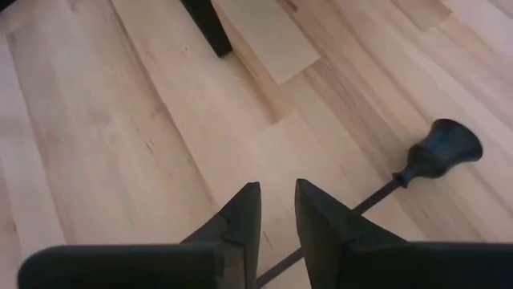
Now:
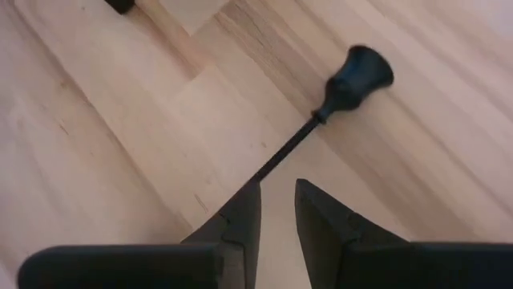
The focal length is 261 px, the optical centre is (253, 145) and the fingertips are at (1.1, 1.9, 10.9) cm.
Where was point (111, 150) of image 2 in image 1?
[189, 175]
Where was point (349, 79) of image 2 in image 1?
[435, 148]
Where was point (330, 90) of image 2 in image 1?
[413, 156]
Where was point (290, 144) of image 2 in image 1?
[366, 201]
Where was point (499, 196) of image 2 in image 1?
out of view
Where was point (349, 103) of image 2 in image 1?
[436, 171]
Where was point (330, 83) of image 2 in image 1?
[414, 150]
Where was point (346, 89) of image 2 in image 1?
[431, 157]
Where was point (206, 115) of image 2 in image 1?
[283, 158]
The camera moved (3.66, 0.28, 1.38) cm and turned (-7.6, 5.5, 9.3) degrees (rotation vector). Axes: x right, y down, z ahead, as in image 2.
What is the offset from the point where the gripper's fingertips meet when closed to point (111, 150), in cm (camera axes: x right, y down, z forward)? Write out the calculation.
Same point in image 1: (189, 175)
Lens distortion: small
With the camera's turn undone = (189, 175) rotated by (7.6, -5.5, -9.3) degrees = (166, 153)
Shift in x = 166 - 111 = 55 px
Pixels from centre = 166 - 253 = -87 px
Depth = (focal length * move right - pixels from centre * move ahead) / shift = (261 * 3.66 - (-87) * 1.38) / 55 = (955.26 - (-120.06)) / 55 = 1075.32 / 55 = 19.6 cm
Right of the camera = (x - centre x) * depth / focal length = (111 - 253) * 19.6 / 261 = -10.7 cm
Down from the camera = (y - centre y) * depth / focal length = (150 - 145) * 19.6 / 261 = 0.4 cm
From the fingertips = (right, down, depth) - fingertips = (-10.7, 0.4, 19.6) - (1.1, 1.9, 10.9) = (-11.8, -1.5, 8.7) cm
Between the fingers? no
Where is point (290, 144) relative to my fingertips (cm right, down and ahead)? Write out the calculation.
Same point in image 1: (366, 201)
Lens distortion: small
With the camera's turn undone = (366, 201) rotated by (7.6, -5.5, -9.3) degrees = (340, 148)
Shift in x = 340 - 290 = 50 px
Pixels from centre = 340 - 253 = 87 px
Depth = (focal length * move right - pixels from centre * move ahead) / shift = (261 * 3.66 - 87 * 1.38) / 50 = (955.26 - 120.06) / 50 = 835.2 / 50 = 16.7 cm
Right of the camera = (x - centre x) * depth / focal length = (290 - 253) * 16.7 / 261 = 2.4 cm
Down from the camera = (y - centre y) * depth / focal length = (144 - 145) * 16.7 / 261 = -0.1 cm
From the fingertips = (right, down, depth) - fingertips = (2.4, -0.1, 16.7) - (1.1, 1.9, 10.9) = (1.3, -2.0, 5.8) cm
Between the fingers? no
